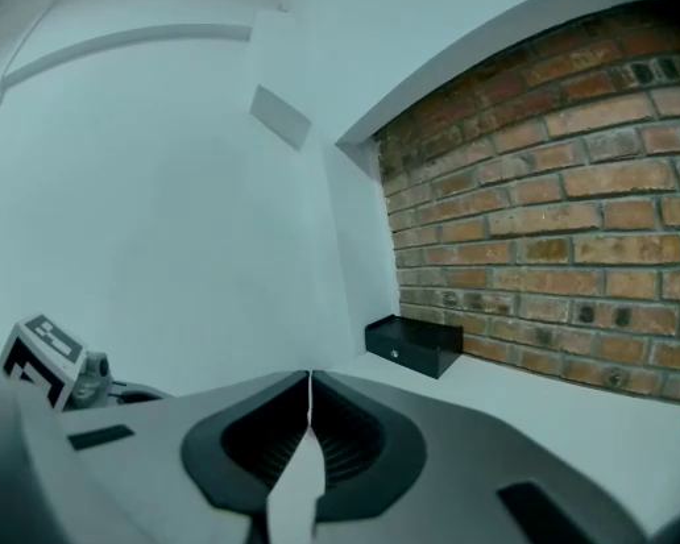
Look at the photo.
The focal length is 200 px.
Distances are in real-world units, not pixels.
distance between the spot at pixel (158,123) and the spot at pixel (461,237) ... 37.0 inches.
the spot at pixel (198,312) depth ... 18.8 inches.
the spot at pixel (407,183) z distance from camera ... 21.7 inches.
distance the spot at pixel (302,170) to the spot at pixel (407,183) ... 13.9 inches.
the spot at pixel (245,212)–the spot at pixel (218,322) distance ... 13.4 inches.
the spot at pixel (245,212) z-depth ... 21.9 inches.
